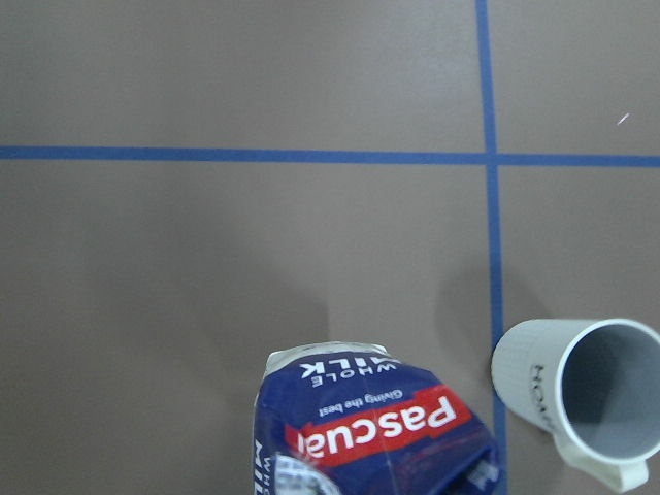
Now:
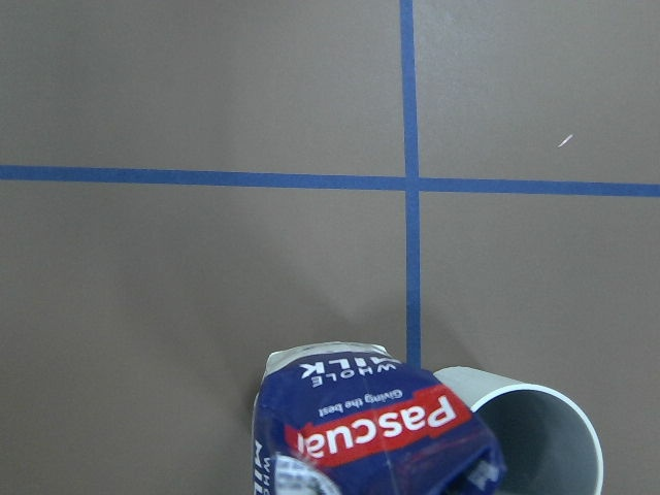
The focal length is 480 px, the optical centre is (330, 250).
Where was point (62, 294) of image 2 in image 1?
[187, 257]
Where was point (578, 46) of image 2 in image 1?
[637, 33]
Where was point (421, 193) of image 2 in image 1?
[500, 168]
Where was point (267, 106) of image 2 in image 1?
[363, 88]
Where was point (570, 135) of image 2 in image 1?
[627, 114]
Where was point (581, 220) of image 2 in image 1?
[642, 189]
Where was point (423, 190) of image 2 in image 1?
[503, 165]
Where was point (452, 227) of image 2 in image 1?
[528, 196]
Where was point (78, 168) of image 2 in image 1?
[198, 145]
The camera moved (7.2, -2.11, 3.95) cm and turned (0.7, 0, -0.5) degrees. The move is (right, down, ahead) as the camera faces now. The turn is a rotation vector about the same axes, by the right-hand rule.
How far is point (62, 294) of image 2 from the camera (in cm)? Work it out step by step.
Match in image 1: (187, 257)
Lens distortion: small
Without the rotation = (187, 257) rotated by (-0.7, 0, 0.5) degrees = (187, 262)
Disparity in x = 187 − 62 = 125 px
Pixels from centre = 187 − 330 = -143 px
Depth = (focal length × move right − pixels from centre × move ahead) / disparity = (480 × 7.2 − (-143) × 3.95) / 125 = (3456 − (-564.85)) / 125 = 4020.85 / 125 = 32.2 cm
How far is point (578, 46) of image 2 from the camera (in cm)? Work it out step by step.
Match in image 1: (637, 33)
Lens distortion: small
Without the rotation = (637, 33) rotated by (-0.7, 0, 0.5) degrees = (637, 43)
Disparity in x = 637 − 578 = 59 px
Pixels from centre = 637 − 330 = 307 px
Depth = (focal length × move right − pixels from centre × move ahead) / disparity = (480 × 7.2 − 307 × 3.95) / 59 = (3456 − 1212.65) / 59 = 2243.35 / 59 = 38.0 cm
